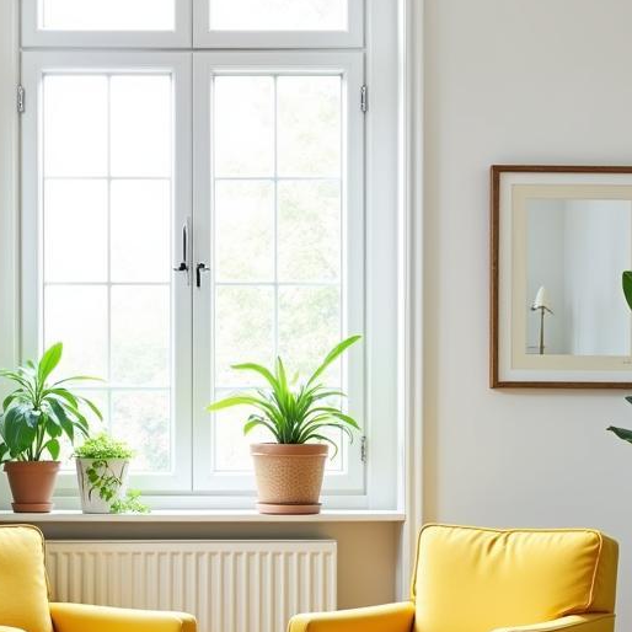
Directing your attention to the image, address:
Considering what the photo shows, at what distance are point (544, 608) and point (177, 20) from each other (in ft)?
7.27

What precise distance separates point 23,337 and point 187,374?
0.55m

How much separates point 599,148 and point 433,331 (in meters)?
0.79

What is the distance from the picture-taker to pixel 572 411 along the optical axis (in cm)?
425

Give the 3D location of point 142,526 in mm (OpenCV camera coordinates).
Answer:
(-555, 674, 4120)

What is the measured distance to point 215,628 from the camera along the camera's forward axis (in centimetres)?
401

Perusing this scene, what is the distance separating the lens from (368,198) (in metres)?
4.37

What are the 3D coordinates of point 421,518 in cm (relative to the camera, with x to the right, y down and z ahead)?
(33, 64, 414)

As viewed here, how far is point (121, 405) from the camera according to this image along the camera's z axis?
4275mm

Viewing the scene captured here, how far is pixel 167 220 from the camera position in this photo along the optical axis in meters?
4.34

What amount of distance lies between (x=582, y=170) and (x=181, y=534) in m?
1.72

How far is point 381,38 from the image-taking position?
14.4ft

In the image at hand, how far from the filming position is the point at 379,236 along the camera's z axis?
4353mm

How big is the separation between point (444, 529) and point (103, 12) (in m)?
2.03

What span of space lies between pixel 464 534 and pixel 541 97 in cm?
147

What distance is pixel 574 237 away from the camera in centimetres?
428

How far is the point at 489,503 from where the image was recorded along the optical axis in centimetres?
420

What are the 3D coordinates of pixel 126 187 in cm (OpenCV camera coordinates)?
(-63, -42, 433)
